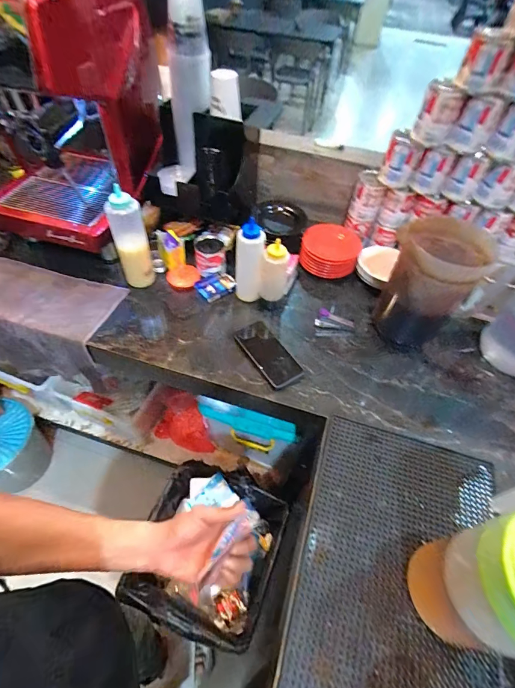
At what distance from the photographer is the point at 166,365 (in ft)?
2.367

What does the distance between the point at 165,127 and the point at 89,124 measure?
6.64 inches

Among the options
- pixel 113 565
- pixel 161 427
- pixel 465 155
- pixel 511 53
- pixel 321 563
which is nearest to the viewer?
pixel 113 565

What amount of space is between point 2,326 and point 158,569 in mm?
667

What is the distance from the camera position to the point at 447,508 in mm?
574

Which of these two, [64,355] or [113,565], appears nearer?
[113,565]

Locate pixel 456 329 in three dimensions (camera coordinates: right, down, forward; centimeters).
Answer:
(46.8, -3.3, 81.2)

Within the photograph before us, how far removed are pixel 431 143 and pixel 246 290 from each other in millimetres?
498

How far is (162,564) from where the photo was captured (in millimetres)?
436

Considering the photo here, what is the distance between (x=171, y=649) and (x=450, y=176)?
5.111 feet

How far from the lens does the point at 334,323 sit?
2.664 ft

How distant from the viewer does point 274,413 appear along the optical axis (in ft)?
2.393

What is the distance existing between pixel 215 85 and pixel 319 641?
1.029 meters

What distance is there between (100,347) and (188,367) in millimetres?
203

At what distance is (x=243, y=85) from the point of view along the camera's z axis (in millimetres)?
1673

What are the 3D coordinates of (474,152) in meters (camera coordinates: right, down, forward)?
(0.445, -0.391, 0.707)

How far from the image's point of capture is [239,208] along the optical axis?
90.7 centimetres

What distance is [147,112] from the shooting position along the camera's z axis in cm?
80.1

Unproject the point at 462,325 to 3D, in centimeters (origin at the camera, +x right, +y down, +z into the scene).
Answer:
(48.5, -4.3, 81.5)

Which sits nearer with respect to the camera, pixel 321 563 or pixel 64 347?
pixel 321 563

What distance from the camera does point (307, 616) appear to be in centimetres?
48.1

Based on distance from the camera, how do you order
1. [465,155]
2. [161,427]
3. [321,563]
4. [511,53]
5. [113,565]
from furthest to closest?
[161,427], [465,155], [511,53], [321,563], [113,565]

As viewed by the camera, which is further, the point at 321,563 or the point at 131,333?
the point at 131,333
